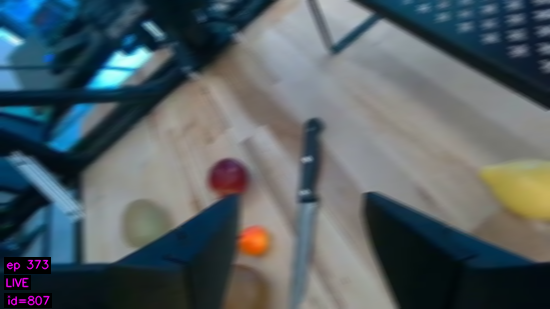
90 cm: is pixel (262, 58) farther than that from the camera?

No

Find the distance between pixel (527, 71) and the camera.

13.6 cm

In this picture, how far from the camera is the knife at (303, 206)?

30.4 cm

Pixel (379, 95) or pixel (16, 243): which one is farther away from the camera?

Pixel (16, 243)

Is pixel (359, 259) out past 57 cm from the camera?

No

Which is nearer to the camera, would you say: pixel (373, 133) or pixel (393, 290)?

Pixel (393, 290)

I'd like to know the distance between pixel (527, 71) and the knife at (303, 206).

21.7 cm

